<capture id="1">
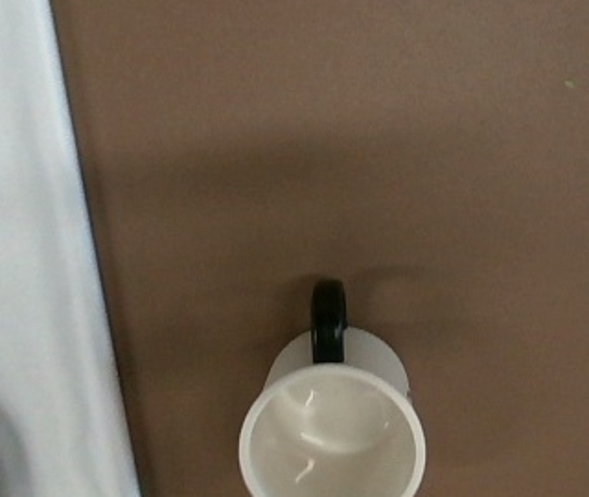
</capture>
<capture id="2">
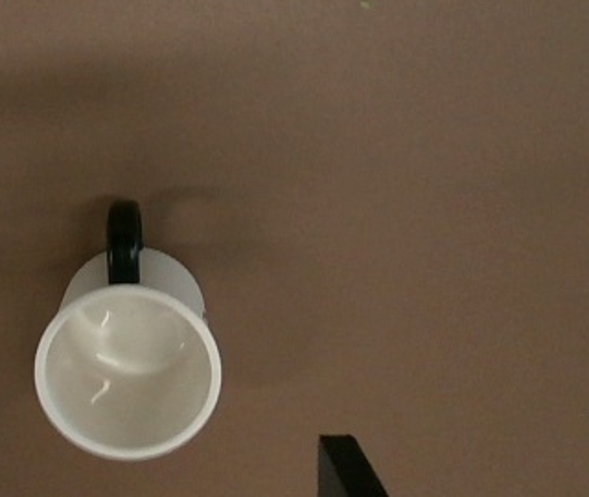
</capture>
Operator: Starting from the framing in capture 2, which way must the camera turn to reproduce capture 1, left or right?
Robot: Left.
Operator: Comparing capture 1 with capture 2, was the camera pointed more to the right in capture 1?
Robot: No.
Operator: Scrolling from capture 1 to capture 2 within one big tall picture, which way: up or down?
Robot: Down.
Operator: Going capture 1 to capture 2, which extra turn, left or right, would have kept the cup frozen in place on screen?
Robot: Left.
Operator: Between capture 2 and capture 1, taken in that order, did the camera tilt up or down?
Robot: Up.
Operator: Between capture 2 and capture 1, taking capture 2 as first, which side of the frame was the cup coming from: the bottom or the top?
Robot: The top.
